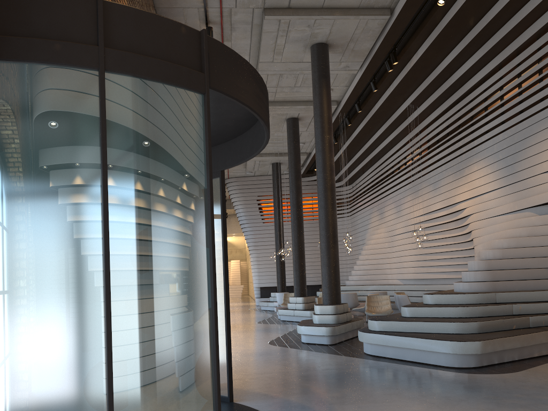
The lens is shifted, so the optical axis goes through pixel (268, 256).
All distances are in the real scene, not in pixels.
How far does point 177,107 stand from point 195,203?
0.55 metres

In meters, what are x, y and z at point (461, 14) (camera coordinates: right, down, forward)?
(3.39, -4.25, 8.30)

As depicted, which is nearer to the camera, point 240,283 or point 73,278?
point 73,278

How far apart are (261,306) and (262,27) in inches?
482

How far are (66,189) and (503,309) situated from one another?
6800mm

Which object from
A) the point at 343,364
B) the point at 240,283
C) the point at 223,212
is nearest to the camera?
the point at 223,212

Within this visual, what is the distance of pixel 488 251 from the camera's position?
323 inches

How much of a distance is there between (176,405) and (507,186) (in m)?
8.60

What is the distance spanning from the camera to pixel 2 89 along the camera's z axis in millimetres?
2290

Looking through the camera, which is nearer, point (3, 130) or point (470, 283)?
point (3, 130)

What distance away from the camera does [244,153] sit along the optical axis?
15.3 ft

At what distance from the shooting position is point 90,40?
2436mm

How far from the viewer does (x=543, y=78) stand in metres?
8.09

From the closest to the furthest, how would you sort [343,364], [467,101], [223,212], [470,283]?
1. [223,212]
2. [343,364]
3. [470,283]
4. [467,101]

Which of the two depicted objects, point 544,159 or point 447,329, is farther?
point 544,159

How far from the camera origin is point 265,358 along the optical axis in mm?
7595

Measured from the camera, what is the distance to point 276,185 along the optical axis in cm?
1925

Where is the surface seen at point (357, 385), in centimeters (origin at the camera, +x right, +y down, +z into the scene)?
(104, 149, 548)

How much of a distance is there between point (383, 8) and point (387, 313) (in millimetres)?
6286

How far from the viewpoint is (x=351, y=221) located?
2095 centimetres

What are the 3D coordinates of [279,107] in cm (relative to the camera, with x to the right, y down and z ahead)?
(31, -413, 1307)

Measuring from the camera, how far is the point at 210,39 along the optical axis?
289 cm

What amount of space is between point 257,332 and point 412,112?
7195mm
